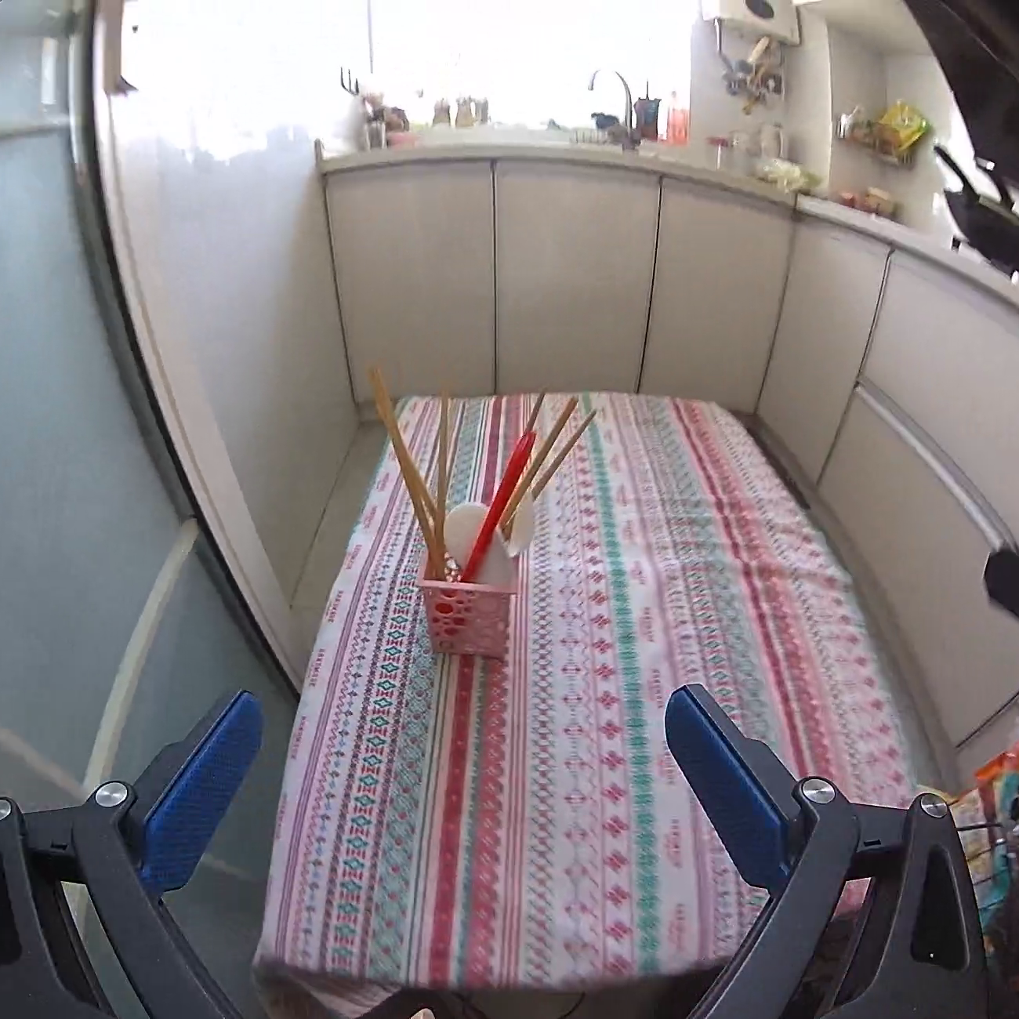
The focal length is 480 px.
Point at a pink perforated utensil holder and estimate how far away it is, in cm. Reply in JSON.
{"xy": [470, 617], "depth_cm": 39.8}
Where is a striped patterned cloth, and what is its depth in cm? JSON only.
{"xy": [479, 822], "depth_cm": 32.9}
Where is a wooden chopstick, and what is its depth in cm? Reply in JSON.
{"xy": [531, 472], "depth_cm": 39.8}
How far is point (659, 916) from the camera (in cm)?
26.2
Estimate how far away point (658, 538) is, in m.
0.553
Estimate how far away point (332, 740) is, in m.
0.377
